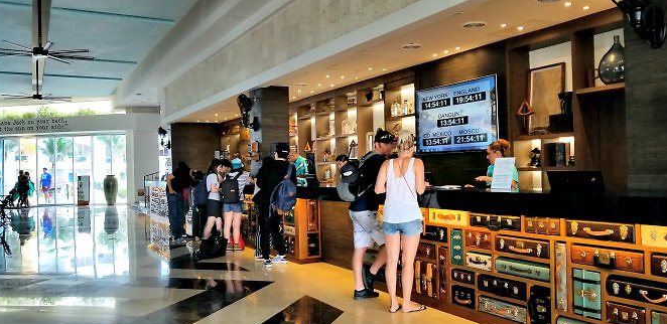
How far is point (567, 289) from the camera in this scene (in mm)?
3569

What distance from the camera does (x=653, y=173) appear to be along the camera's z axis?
378 centimetres

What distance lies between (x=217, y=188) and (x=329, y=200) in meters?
2.65

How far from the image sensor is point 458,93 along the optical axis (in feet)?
26.6

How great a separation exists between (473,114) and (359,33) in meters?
2.25

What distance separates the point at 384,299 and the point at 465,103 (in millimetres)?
3866

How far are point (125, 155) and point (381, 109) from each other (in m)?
18.4

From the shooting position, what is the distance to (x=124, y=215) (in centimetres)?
1773

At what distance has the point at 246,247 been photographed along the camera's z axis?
357 inches

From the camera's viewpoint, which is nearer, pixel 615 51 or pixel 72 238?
pixel 615 51

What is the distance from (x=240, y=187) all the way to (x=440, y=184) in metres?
3.17

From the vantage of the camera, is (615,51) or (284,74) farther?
(284,74)

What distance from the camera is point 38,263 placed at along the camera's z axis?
26.5 feet

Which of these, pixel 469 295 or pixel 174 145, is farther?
pixel 174 145

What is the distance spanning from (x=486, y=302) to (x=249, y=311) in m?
2.02

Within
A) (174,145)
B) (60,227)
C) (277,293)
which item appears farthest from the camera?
(174,145)

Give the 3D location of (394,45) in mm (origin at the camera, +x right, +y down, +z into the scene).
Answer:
(791, -1509, 7154)

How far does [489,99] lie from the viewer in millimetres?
7606

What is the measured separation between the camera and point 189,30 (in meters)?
11.3

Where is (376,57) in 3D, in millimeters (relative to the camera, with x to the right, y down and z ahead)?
(615, -1497, 7922)

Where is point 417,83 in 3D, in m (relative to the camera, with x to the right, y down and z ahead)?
(1.37, -1.29, 8.98)

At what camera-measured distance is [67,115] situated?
25393 millimetres

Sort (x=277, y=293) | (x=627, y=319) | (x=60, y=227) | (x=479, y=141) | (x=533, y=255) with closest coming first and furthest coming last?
(x=627, y=319) → (x=533, y=255) → (x=277, y=293) → (x=479, y=141) → (x=60, y=227)
